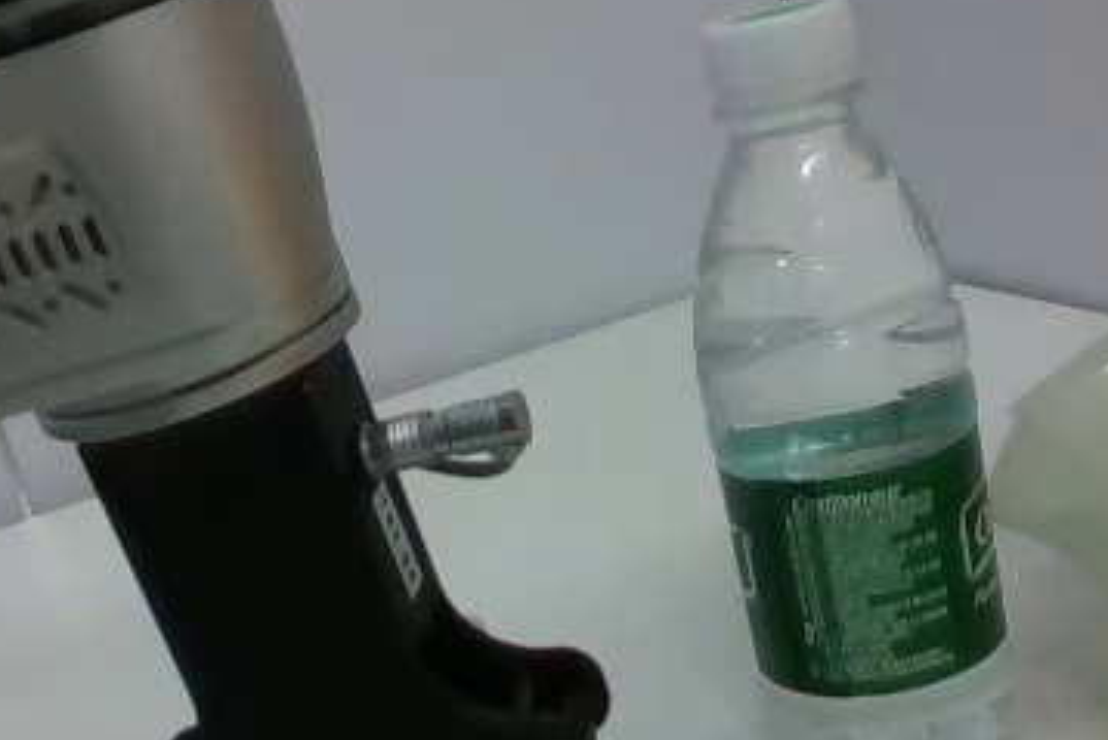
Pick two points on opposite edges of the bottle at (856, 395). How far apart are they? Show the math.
Physical size: about 5.7 cm
Edge pixels: (709, 420), (969, 377)
Size in the image = sqrt((969 - 709)^2 + (420 - 377)^2) = 264 px
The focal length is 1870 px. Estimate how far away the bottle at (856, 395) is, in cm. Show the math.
Distance = focal length * physical size / size in the image = 1870 * 5.7 / 264 = 40.4 cm
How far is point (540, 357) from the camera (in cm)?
87.8
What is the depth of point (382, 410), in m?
0.86
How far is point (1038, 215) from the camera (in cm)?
76.3
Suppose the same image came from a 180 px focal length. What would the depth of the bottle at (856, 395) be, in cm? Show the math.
Distance = focal length * physical size / size in the image = 180 * 5.7 / 264 = 3.9 cm
